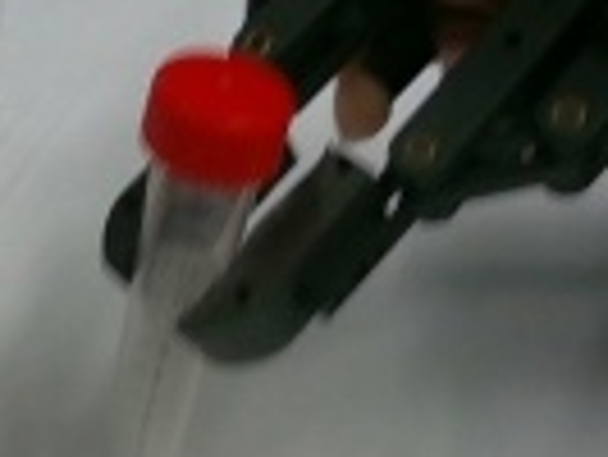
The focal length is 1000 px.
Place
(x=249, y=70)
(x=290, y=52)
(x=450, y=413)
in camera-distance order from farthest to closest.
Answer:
(x=450, y=413) → (x=290, y=52) → (x=249, y=70)

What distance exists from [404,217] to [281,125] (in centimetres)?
3.6

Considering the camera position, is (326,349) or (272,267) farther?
(326,349)

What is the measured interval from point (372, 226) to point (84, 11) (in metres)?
0.325

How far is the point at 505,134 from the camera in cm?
16.9

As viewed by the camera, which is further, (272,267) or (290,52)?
(290,52)

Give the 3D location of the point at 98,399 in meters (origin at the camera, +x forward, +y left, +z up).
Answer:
(0.290, 0.061, -0.051)

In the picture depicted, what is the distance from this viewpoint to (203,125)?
0.457 feet

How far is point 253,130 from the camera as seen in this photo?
14.1 centimetres

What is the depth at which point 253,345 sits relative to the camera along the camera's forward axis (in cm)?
16.7

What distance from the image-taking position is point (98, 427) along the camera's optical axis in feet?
0.925

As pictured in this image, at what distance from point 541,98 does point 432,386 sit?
0.570 feet

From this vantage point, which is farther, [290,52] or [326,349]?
[326,349]

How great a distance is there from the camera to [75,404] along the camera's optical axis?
0.286 m

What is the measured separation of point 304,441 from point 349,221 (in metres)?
0.148

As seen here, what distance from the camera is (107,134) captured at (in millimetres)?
389

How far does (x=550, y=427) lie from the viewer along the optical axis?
0.328 m

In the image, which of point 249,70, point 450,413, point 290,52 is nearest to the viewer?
point 249,70

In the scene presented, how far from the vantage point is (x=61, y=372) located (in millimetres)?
294

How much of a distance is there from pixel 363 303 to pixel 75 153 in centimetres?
12.3

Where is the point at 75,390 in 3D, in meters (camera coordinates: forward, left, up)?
(0.290, 0.068, -0.049)

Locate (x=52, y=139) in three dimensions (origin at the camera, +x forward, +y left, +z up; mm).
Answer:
(379, 98, 35)
